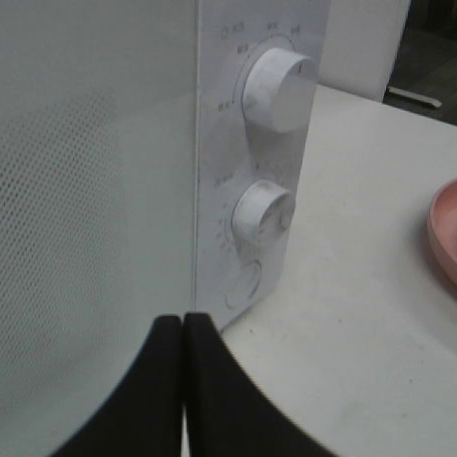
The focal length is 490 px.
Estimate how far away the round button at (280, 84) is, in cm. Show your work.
Real size: about 3.9 cm
Edges: (270, 129), (289, 51)
Size in pixels = sqrt((289 - 270)^2 + (129 - 51)^2) = 80 px
Distance from the camera = focal length * real size / size in pixels = 490 * 3.9 / 80 = 23.9 cm
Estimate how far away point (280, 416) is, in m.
0.076
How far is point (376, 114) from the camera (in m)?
0.648
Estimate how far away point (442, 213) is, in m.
0.452
